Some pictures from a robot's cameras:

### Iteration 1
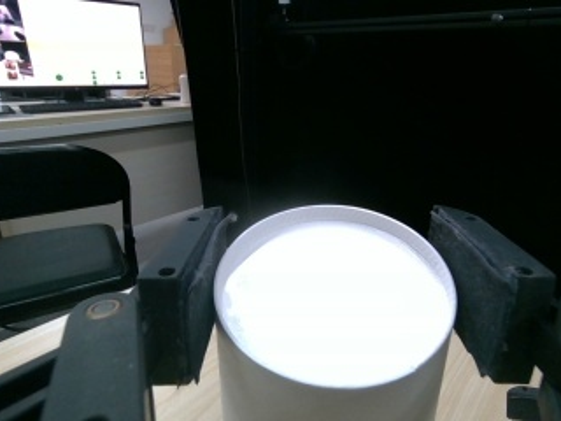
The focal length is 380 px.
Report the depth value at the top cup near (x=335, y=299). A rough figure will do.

8 cm.

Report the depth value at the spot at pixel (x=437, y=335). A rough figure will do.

7 cm.

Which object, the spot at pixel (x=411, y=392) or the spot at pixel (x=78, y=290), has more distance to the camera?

The spot at pixel (x=78, y=290).


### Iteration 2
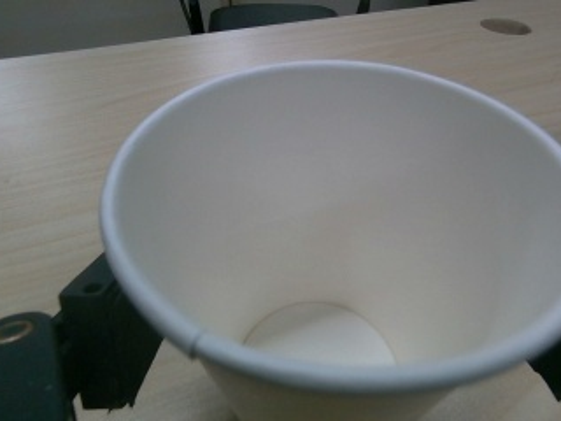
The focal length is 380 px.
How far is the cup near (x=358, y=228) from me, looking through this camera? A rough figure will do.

10 cm.

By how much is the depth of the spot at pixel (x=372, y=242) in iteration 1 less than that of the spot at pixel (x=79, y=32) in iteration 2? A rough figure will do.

115 cm.

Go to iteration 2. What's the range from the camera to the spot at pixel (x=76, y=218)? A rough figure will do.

18 cm.

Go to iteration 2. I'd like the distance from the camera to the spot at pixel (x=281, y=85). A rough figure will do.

9 cm.

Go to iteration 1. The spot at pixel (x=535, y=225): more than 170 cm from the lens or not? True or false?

False.

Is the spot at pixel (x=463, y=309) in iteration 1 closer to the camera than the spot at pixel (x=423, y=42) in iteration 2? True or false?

True.

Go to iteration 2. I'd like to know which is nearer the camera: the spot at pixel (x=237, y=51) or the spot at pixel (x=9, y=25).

The spot at pixel (x=237, y=51).

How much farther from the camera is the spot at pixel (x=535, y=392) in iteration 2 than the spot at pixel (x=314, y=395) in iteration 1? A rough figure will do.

5 cm.

